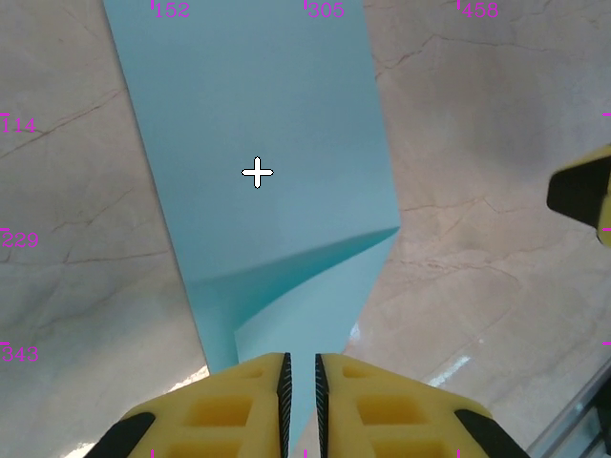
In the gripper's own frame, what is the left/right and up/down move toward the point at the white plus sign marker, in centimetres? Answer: 1.7 cm to the left, 2.9 cm up
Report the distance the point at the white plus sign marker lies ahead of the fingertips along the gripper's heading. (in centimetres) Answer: about 7.0 cm
